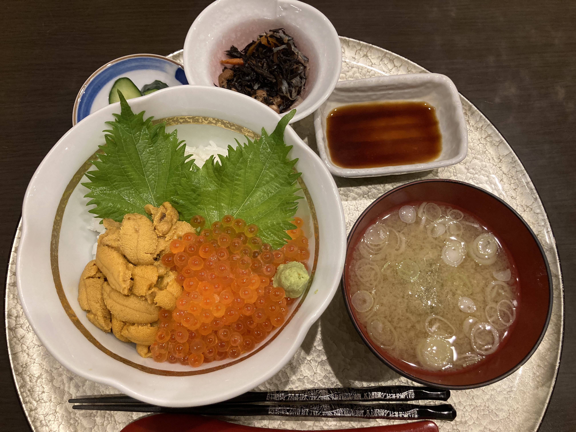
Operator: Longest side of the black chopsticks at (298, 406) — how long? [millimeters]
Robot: 211 millimeters
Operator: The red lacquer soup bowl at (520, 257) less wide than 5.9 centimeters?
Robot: no
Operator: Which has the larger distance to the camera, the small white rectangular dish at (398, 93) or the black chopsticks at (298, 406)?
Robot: the small white rectangular dish
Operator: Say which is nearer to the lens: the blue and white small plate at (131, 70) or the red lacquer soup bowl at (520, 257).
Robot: the red lacquer soup bowl
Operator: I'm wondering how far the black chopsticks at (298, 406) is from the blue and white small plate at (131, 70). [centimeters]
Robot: 24.2 centimeters
